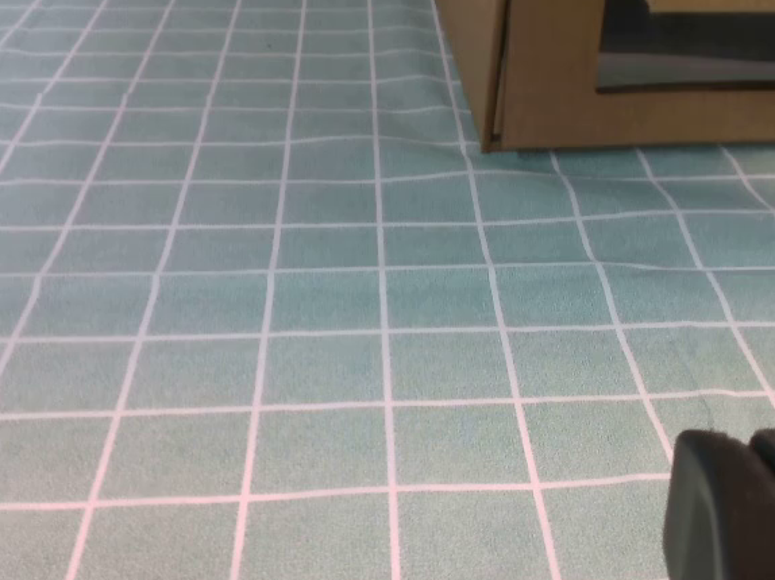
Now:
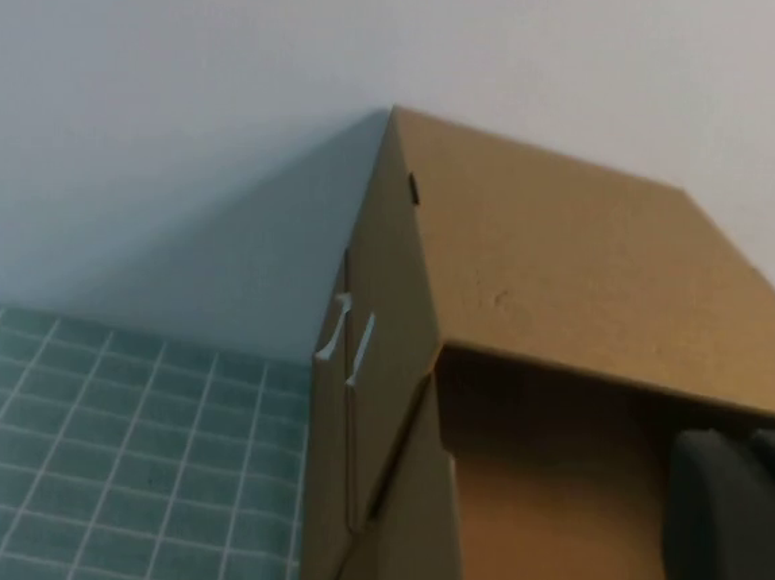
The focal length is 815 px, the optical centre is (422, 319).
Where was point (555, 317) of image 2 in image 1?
out of view
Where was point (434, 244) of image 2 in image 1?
out of view
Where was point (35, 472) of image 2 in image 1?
[141, 54]
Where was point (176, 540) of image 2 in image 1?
[314, 81]
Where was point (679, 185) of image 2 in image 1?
out of view
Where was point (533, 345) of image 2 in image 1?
out of view
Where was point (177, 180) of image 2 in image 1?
out of view
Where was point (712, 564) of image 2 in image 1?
on the gripper
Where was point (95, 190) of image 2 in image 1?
out of view
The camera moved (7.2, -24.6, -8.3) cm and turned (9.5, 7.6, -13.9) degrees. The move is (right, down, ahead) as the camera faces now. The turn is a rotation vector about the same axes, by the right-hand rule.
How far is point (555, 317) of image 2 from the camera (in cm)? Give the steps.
Match in image 1: out of view, so can't triangulate
Depth ≈ 42.3 cm
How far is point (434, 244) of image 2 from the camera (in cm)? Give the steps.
Match in image 1: out of view, so can't triangulate
Depth ≈ 44.9 cm
